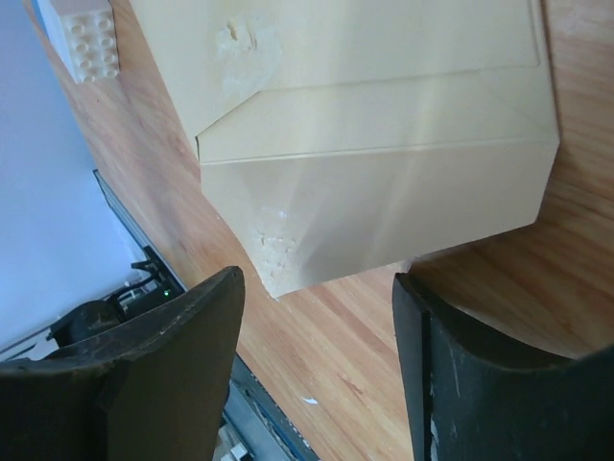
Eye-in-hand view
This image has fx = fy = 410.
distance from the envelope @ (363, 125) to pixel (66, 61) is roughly 10.7 in
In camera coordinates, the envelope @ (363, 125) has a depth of 4.5 in.
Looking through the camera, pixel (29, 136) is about 25.3 in away.
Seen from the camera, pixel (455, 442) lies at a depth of 2.9 in.
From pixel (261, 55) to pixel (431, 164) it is 2.9 in.
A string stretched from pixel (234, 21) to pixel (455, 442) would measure 5.7 in.
